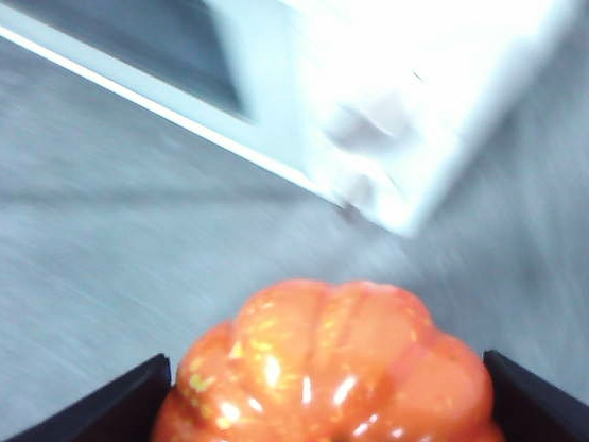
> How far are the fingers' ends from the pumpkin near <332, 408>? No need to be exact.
Looks like 0.04 m.
